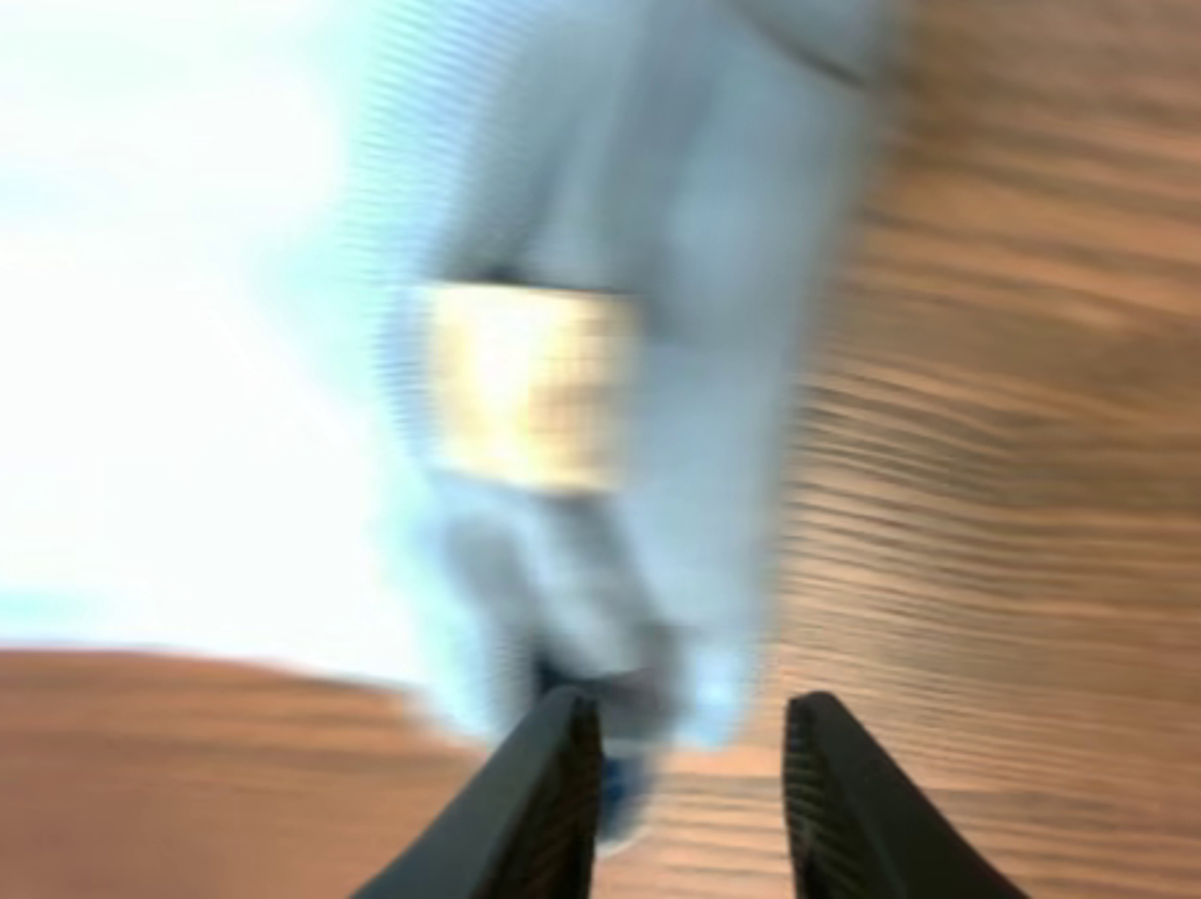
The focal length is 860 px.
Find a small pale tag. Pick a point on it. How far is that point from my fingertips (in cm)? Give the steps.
Where the fingertips would meet: at (687, 735), depth ≈ 9.5 cm
Small pale tag: at (524, 343), depth ≈ 15.4 cm
Ahead = object depth − fingertip depth = 15.4 − 9.5 = 5.9 cm
Right of the fingertips ≈ -2.9 cm
Down from the fingertips ≈ -4.9 cm
Total distance = √(ahead² + right² + down²) = √(5.9² + (-2.9)² + (-4.9)²) = 8.2 cm
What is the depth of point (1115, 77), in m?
0.12
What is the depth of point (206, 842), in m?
0.24
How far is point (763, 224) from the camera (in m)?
0.14
